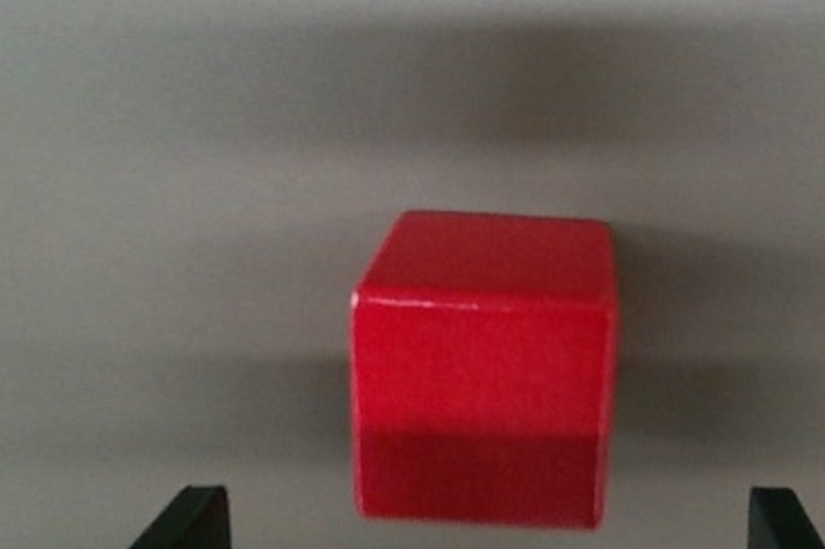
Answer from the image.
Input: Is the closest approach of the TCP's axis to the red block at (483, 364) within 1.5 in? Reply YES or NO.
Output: YES.
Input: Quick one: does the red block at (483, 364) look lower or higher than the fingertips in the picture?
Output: Higher.
